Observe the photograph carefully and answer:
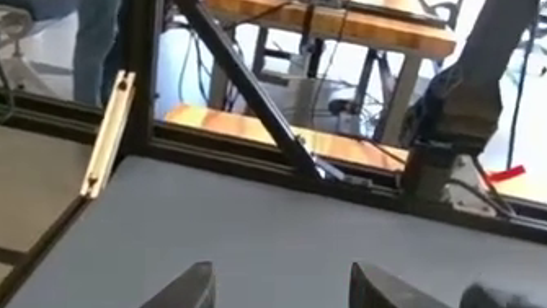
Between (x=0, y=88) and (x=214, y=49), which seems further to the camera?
(x=0, y=88)

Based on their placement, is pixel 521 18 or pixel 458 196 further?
pixel 458 196

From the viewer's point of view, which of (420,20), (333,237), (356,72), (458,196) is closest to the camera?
(333,237)

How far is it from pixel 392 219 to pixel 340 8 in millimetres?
1227

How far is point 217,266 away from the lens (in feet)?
1.638

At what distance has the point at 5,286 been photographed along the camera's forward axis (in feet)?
1.404

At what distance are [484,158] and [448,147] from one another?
7.2 cm

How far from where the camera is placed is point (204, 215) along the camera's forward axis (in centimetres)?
57.4

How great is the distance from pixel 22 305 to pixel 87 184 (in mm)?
191

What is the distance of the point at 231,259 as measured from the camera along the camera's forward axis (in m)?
0.513

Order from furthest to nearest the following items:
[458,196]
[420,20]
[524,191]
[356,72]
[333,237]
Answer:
[356,72]
[420,20]
[524,191]
[458,196]
[333,237]

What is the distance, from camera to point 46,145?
2.643 ft

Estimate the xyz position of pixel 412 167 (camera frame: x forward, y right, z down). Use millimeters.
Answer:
(642, 164, 17)

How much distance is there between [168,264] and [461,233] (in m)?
0.349

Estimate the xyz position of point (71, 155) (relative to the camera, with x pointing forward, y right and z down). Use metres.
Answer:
(0.728, -0.282, 0.002)

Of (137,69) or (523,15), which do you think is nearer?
(523,15)

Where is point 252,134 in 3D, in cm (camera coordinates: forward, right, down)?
(76.9, -3.1, -2.7)

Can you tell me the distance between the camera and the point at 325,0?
1758 millimetres

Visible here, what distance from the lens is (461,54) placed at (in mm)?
559

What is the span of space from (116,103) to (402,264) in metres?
0.366

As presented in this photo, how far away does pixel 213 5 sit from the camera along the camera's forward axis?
1786 millimetres

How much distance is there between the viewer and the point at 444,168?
0.629 m

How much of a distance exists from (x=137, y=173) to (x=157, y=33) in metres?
0.164
